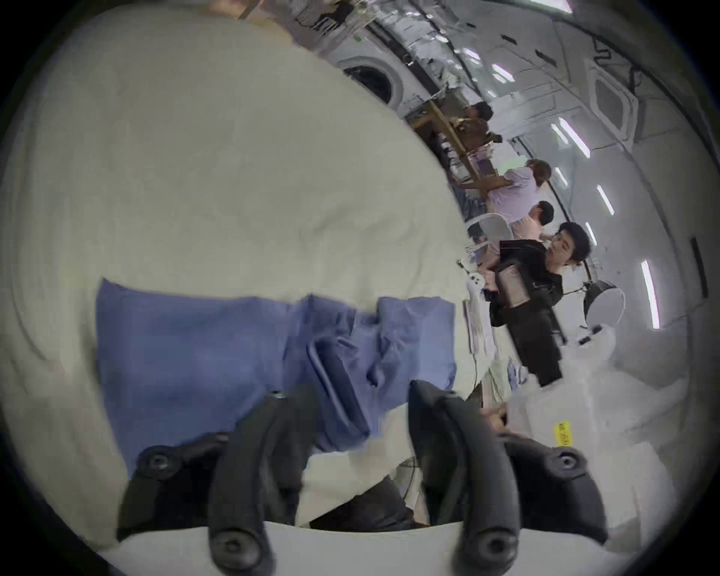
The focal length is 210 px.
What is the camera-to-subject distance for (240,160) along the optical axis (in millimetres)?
179

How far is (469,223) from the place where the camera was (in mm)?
1265

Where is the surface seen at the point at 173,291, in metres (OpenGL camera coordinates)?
(-0.137, -0.002, -0.117)

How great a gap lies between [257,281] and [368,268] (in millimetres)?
156

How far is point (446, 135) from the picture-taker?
3.618 feet

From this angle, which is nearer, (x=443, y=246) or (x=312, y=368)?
(x=312, y=368)

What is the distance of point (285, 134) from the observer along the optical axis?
0.237 meters

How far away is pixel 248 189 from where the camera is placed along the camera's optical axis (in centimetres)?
18.2

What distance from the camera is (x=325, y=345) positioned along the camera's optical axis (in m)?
0.179

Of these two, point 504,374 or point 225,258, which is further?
point 504,374

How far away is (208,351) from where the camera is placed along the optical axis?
0.404 feet

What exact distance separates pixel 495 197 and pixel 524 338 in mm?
1473

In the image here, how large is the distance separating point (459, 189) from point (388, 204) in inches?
52.16

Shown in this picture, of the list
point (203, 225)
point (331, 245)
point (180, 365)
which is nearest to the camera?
point (180, 365)

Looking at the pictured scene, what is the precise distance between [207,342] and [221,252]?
7.5 cm

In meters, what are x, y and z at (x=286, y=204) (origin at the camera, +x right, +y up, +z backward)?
(-0.081, 0.092, -0.214)

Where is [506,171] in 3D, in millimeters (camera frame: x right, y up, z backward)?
(1001, 801, -1098)

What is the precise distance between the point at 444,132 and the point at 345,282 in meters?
1.403

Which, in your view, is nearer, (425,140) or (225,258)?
(225,258)

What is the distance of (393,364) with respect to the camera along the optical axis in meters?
0.228

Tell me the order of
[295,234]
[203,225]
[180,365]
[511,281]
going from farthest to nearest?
[295,234] > [511,281] > [203,225] > [180,365]

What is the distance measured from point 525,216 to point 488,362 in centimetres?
130.3

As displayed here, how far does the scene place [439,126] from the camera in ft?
3.395
